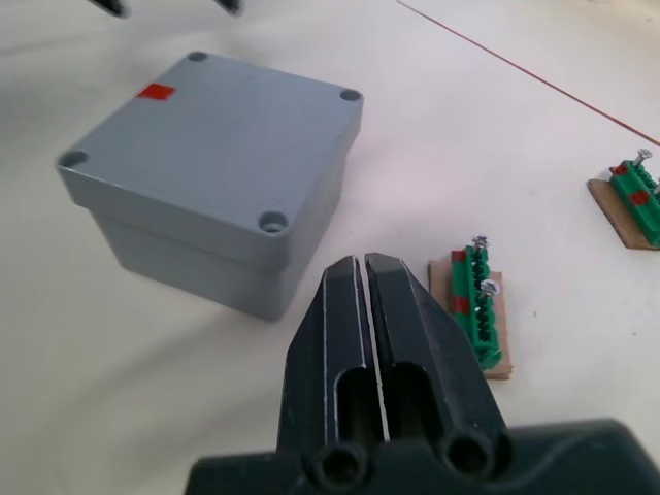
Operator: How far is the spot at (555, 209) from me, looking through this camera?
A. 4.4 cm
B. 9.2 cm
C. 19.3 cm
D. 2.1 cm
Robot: C. 19.3 cm
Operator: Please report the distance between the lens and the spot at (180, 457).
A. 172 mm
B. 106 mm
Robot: B. 106 mm
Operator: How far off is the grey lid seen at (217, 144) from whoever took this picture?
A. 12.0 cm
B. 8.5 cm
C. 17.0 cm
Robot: A. 12.0 cm
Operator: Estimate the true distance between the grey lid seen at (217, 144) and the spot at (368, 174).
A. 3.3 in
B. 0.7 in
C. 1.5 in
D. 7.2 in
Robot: A. 3.3 in
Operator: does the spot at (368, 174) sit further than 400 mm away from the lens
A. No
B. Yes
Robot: A. No
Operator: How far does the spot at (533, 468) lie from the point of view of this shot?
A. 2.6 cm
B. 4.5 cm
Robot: B. 4.5 cm
